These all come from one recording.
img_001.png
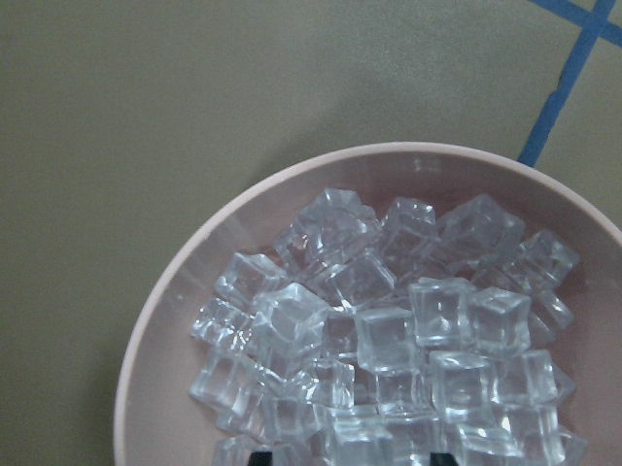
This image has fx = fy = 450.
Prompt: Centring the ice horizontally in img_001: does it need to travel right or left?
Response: left

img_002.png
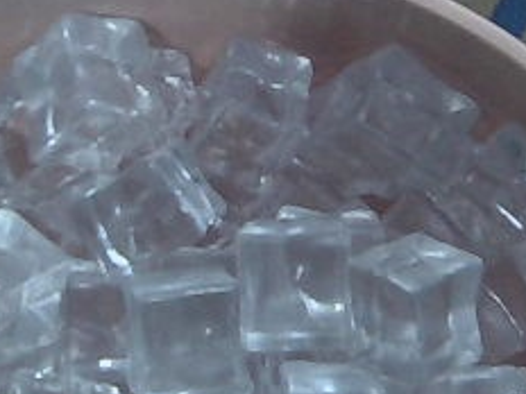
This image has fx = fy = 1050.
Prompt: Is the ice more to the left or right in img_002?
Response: right

